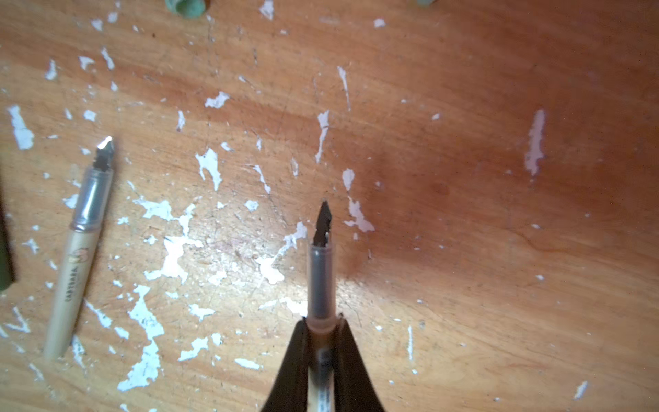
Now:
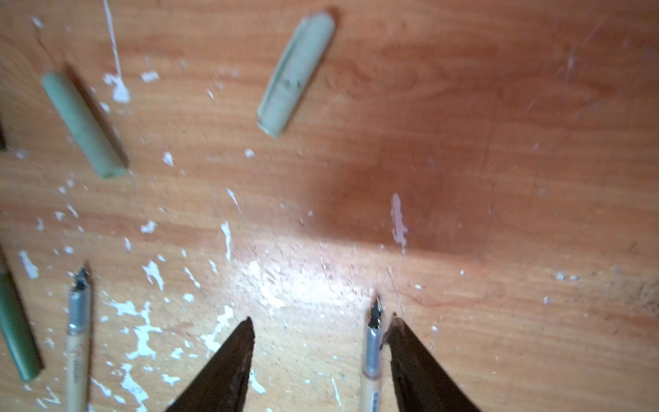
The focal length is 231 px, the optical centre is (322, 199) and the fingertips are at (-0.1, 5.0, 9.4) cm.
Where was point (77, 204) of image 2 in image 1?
[116, 50]
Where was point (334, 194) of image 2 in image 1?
[470, 97]
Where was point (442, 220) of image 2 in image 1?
[583, 151]
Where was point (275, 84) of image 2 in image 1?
out of view
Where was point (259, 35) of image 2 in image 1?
out of view
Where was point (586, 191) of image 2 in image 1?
out of view
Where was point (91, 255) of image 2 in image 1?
[123, 128]
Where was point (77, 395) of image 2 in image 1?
[65, 318]
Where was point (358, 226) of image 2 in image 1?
[488, 142]
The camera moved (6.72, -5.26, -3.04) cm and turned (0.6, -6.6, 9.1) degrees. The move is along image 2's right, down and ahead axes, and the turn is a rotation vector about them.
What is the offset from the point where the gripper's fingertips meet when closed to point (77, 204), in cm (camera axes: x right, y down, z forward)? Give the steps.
Same point in image 1: (116, 50)
Lens distortion: small
Corrected for the turn = (116, 50) rotated by (-0.6, 6.6, -9.1) degrees = (142, 96)
Disparity in y = 96 - 204 = -108 px
Pixels from centre = 96 - 199 = -103 px
Depth = (focal length × move down - pixels from centre × move ahead) / disparity = (231 × (-5.26) - (-103) × (-3.04)) / (-108) = (-1215.06 - 313.12) / (-108) = -1528.18 / (-108) = 14.1 cm
Right of the camera = (x - centre x) × depth / focal length = (77 - 322) × 14.1 / 231 = -15.0 cm
Down from the camera = (y - centre y) × depth / focal length = (204 - 199) × 14.1 / 231 = 0.3 cm
From the fingertips = (right, down, depth) - fingertips = (-15.0, 0.3, 14.1) - (-0.1, 5.0, 9.4) = (-14.9, -4.7, 4.7) cm
Between the fingers? no
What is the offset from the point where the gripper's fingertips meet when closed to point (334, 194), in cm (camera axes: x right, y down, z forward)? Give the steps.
Same point in image 1: (470, 97)
Lens distortion: small
Corrected for the turn = (470, 97) rotated by (-0.6, 6.6, -9.1) degrees = (490, 66)
Disparity in x = 490 - 334 = 156 px
Pixels from centre = 490 - 322 = 168 px
Depth = (focal length × move right - pixels from centre × move ahead) / disparity = (231 × 6.72 - 168 × (-3.04)) / 156 = (1552.32 - (-510.72)) / 156 = 2063.04 / 156 = 13.2 cm
Right of the camera = (x - centre x) × depth / focal length = (334 - 322) × 13.2 / 231 = 0.7 cm
Down from the camera = (y - centre y) × depth / focal length = (194 - 199) × 13.2 / 231 = -0.3 cm
From the fingertips = (right, down, depth) - fingertips = (0.7, -0.3, 13.2) - (-0.1, 5.0, 9.4) = (0.8, -5.3, 3.8) cm
Between the fingers? no
